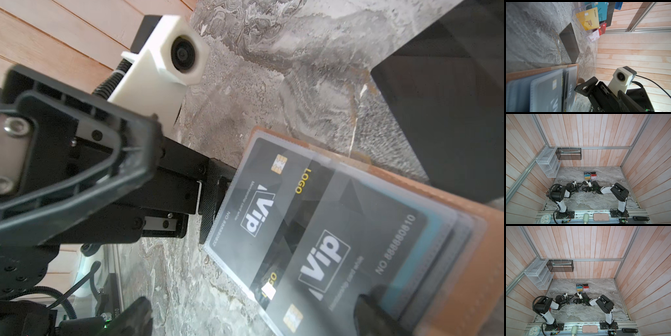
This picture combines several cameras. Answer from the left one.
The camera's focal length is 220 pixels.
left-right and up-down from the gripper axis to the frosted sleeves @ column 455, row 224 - right: 7.6 cm, up: 3.8 cm
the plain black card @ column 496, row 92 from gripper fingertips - 13.2 cm
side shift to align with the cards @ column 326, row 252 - right: 3.9 cm
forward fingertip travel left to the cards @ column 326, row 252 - 2.3 cm
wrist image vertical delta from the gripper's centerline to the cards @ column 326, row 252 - up: 0.7 cm
